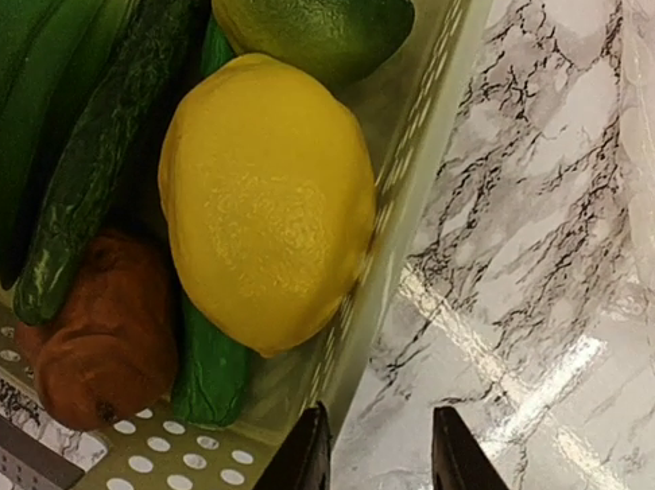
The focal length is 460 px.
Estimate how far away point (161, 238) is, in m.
0.165
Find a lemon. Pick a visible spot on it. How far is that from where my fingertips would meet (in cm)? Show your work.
Where the fingertips would meet: at (380, 427), depth ≈ 9.3 cm
Lemon: at (267, 175), depth ≈ 11.0 cm
Forward = object depth - fingertip depth = 11.0 - 9.3 = 1.7 cm
Right of the fingertips ≈ -2.8 cm
Down from the fingertips ≈ -5.7 cm
Total distance = √(forward² + right² + down²) = √(1.7² + (-2.8)² + (-5.7)²) = 6.6 cm
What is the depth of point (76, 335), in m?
0.111
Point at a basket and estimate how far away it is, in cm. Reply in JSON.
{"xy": [159, 461], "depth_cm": 12.5}
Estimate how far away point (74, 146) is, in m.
0.123
